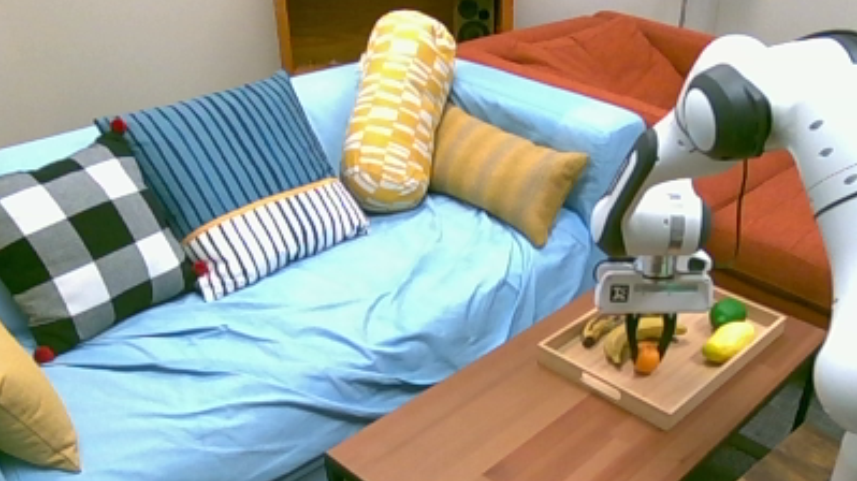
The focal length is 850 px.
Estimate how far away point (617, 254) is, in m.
1.29
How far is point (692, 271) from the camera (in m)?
1.41
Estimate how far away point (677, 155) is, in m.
1.11
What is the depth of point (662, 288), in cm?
144.0
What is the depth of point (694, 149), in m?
1.09
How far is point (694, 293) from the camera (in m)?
1.44
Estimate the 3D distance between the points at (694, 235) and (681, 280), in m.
0.16
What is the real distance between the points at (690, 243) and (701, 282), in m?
0.16
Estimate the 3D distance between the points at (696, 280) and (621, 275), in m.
0.13
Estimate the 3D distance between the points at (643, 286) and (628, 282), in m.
0.03
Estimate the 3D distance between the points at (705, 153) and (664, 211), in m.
0.19
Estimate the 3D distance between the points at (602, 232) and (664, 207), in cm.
9.9
